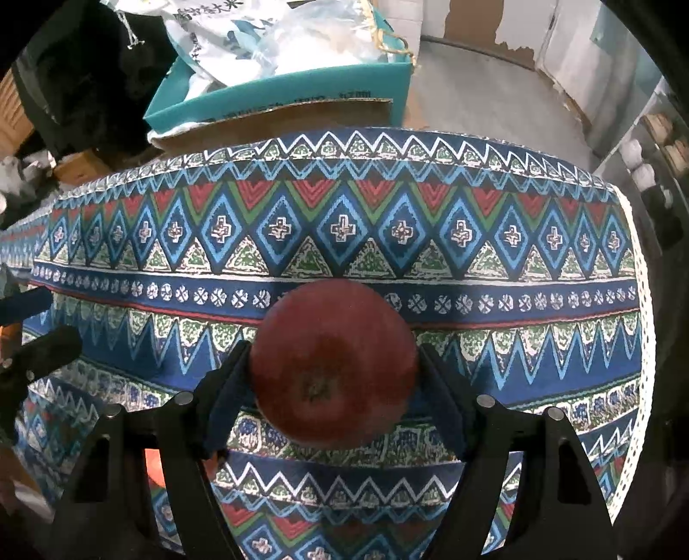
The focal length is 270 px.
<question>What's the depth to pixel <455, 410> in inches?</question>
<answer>2.7in</answer>
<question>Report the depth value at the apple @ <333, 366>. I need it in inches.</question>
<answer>3.3in</answer>
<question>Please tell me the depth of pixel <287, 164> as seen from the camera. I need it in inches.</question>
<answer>5.8in</answer>
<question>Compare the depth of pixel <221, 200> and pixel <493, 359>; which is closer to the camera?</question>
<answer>pixel <493, 359></answer>
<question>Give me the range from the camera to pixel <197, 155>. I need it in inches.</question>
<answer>5.9in</answer>
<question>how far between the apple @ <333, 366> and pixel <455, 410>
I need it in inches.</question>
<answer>1.7in</answer>
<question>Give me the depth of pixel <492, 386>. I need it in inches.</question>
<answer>4.8in</answer>
